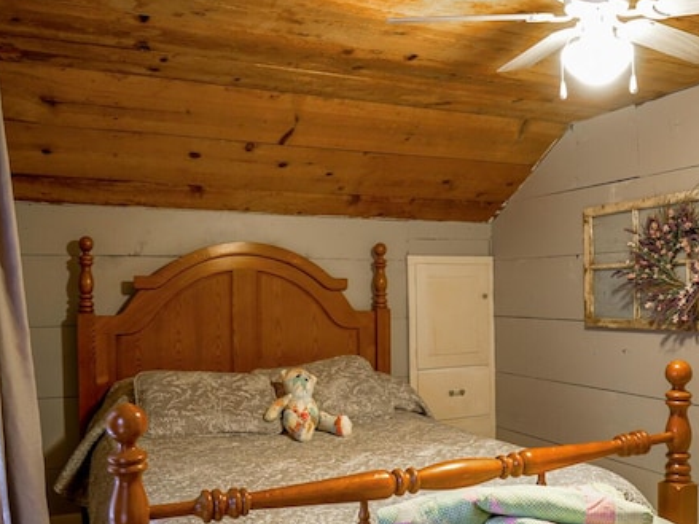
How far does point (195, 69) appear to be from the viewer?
9.17ft

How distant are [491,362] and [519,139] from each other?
4.45ft

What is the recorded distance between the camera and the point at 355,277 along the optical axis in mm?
4011

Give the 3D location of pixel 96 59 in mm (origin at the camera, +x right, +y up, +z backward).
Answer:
(-931, 747, -2710)

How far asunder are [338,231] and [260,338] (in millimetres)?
737

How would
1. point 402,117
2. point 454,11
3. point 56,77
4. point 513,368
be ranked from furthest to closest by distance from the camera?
1. point 513,368
2. point 402,117
3. point 56,77
4. point 454,11

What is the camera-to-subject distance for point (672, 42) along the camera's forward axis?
199 cm

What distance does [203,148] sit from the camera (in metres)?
3.36

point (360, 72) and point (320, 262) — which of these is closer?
point (360, 72)

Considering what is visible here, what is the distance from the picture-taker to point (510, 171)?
12.9 ft

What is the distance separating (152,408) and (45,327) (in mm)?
794

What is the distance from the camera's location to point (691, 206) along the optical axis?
2.92 m

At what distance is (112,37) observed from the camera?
2.48 metres

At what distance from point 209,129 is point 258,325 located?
1043 mm

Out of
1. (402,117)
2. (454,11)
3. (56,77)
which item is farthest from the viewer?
(402,117)

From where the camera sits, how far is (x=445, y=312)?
4171mm

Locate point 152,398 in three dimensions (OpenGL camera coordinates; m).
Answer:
(-0.82, -0.57, -3.05)

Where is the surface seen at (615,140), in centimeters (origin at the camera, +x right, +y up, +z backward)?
(129, 59, -339)

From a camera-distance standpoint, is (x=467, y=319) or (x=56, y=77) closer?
(x=56, y=77)

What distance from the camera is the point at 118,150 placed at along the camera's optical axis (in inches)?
129

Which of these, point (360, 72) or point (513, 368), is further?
point (513, 368)

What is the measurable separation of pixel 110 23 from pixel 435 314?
2451mm

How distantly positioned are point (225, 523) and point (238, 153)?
6.61ft
